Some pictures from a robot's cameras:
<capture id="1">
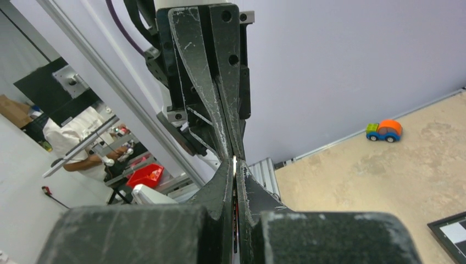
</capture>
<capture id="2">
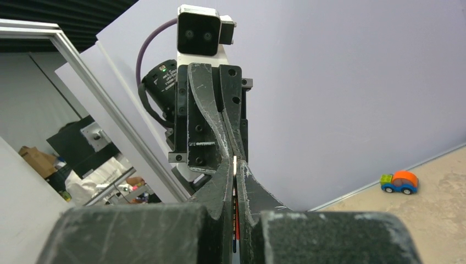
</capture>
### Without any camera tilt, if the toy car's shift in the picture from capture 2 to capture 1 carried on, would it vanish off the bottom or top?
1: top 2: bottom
1: top

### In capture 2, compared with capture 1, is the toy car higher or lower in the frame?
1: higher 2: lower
2: lower

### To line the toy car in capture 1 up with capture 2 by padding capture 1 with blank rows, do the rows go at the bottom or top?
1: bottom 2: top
2: top

